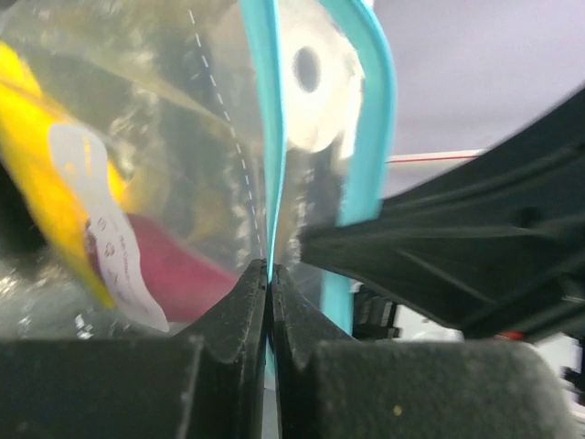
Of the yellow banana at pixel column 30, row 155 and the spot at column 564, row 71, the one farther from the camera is the spot at column 564, row 71.
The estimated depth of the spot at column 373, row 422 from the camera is 3.0 cm.
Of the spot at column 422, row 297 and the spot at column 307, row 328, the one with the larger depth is the spot at column 422, row 297.
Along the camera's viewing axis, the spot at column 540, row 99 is 65.7 cm out.
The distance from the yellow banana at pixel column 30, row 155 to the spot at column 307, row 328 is 22.6 cm.
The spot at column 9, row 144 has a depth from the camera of 22.9 cm.
